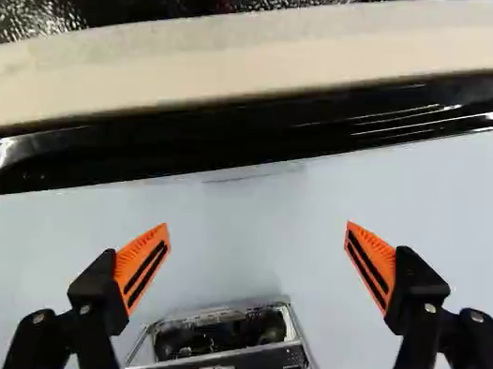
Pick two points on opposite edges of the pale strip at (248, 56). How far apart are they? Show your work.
Physical size ≈ 5.4 cm
Edges: (243, 13), (253, 97)
Size in pixels = sqrt((253 - 243)^2 + (97 - 13)^2) = 85 px
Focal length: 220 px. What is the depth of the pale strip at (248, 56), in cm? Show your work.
Distance = focal length * physical size / size in pixels = 220 * 5.4 / 85 = 14.0 cm
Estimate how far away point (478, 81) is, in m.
0.154
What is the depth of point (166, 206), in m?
0.896
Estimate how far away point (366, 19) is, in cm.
14.6
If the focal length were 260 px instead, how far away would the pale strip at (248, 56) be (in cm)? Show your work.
Distance = focal length * physical size / size in pixels = 260 * 5.4 / 85 = 16.5 cm
